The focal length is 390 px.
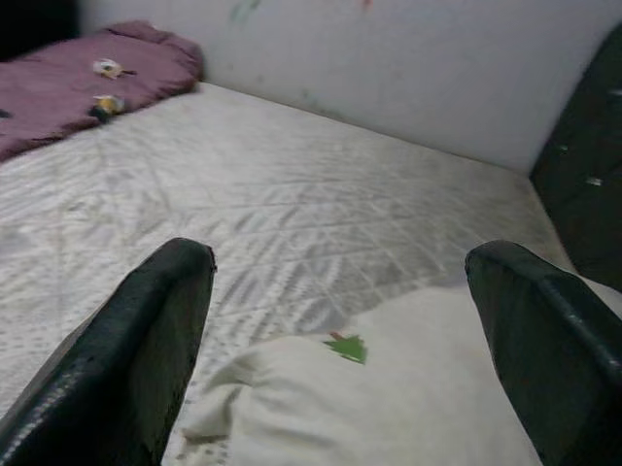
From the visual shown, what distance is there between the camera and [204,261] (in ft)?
0.294

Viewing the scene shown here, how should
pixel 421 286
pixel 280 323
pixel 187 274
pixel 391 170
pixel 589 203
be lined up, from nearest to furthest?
pixel 187 274, pixel 280 323, pixel 421 286, pixel 589 203, pixel 391 170

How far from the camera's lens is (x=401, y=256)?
0.808m

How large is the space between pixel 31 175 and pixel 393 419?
2.716 ft

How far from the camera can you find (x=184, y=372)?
0.276 ft

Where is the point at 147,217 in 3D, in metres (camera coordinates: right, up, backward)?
(-0.312, 0.021, -0.748)

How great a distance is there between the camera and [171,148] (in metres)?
1.006

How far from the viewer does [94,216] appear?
28.45 inches

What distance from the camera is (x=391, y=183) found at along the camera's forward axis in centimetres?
108.2

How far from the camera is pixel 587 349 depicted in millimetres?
62

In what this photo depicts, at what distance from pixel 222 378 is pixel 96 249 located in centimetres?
35.3

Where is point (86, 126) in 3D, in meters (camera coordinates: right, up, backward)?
(-0.575, 0.262, -1.009)

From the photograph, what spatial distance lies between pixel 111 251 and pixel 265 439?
17.10 inches

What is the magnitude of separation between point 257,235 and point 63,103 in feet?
2.319

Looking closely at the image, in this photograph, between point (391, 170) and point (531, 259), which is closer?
point (531, 259)

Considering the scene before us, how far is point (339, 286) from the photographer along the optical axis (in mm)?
694

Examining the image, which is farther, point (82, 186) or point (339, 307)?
point (82, 186)

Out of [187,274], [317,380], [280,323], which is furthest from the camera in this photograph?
[280,323]

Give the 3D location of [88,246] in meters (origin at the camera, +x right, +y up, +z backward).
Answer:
(-0.370, -0.028, -0.654)

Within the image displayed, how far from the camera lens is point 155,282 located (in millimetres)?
71

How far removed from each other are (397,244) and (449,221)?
0.668 feet

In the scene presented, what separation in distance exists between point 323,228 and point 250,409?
478 mm

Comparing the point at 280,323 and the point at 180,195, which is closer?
the point at 280,323
